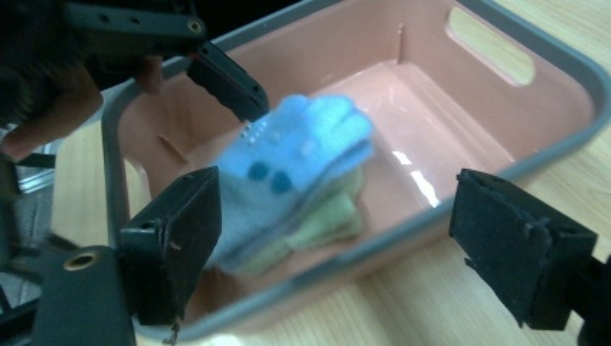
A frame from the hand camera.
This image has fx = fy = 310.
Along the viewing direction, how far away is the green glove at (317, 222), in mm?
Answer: Estimated at 202 mm.
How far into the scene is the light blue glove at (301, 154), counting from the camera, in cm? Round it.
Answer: That's 19 cm.
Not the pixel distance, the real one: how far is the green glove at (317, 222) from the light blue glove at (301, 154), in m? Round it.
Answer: About 0.05 m.
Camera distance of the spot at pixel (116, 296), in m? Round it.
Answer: 0.05 m from the camera.
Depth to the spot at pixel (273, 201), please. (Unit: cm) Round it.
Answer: It's 18 cm away.
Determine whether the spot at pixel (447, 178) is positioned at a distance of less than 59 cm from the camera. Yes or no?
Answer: Yes
